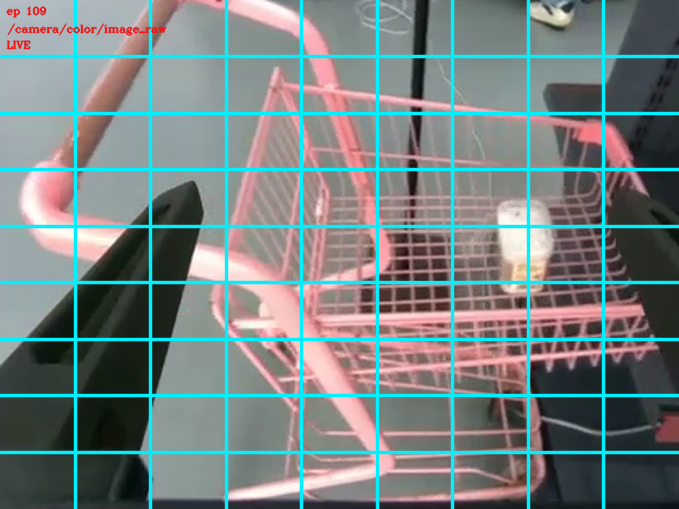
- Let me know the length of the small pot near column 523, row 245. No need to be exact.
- 119 mm
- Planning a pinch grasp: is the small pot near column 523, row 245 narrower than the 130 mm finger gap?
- yes
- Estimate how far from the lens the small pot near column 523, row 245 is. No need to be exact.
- 626 mm
